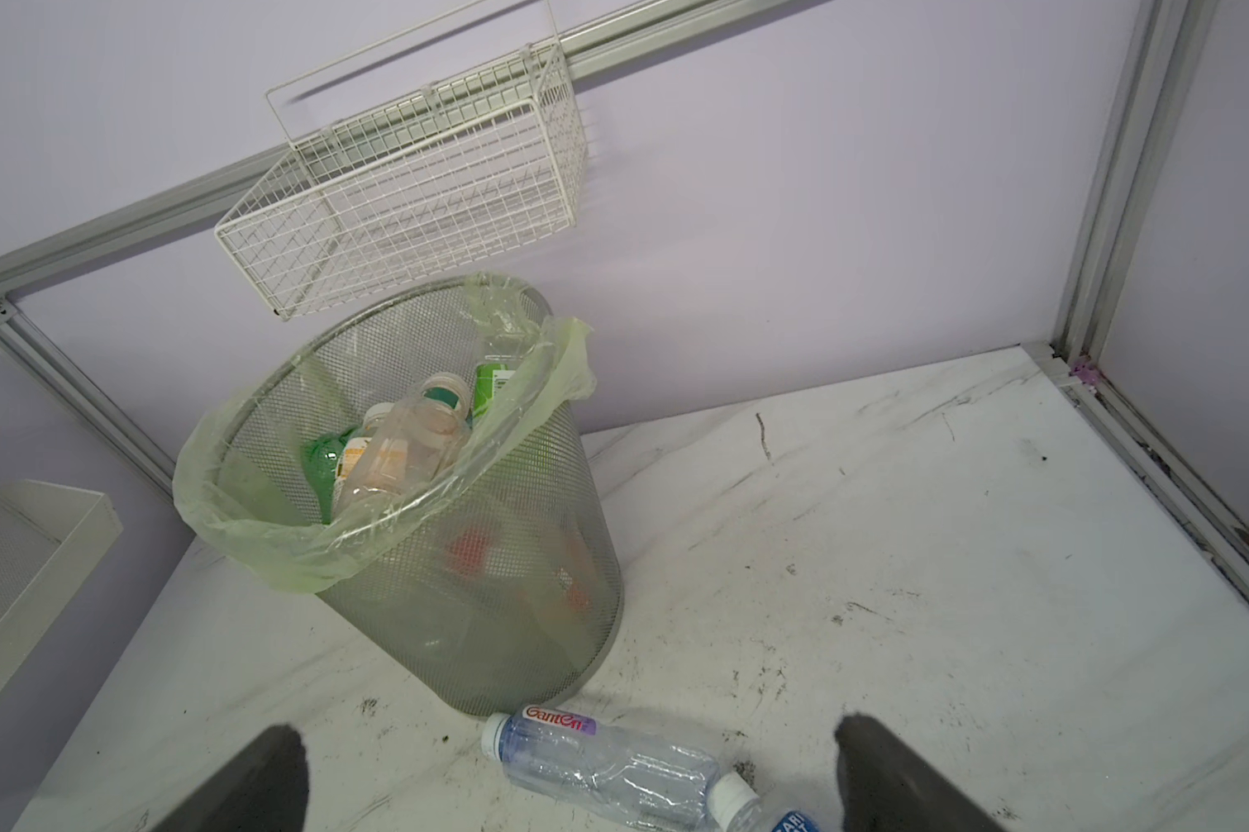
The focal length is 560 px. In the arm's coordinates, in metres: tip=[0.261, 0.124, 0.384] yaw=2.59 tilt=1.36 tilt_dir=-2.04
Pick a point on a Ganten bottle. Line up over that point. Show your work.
Ganten bottle: pixel (604, 774)
Going straight down, the gripper lands: below the image
Gap right in the image ≈ -0.088 m
Gap up in the image ≈ 0.118 m
Image right, in the arm's axes = (cos(yaw), sin(yaw)) = (cos(2.59), sin(2.59)) = (-0.852, 0.524)
Image up, in the arm's axes = (-sin(yaw), cos(yaw)) = (-0.524, -0.852)
Move = gap right × image right + gap up × image up = -0.088 × (-0.852, 0.524) + 0.118 × (-0.524, -0.852) = (0.013, -0.147) m
New position = tip + move = (0.261, 0.124) + (0.013, -0.147) = (0.274, -0.023) m
Distance to move = √(0.013² + (-0.147)²) = 0.148 m
Already lined up (within 0.02 m)? 0.148 ≥ 0.02, so no
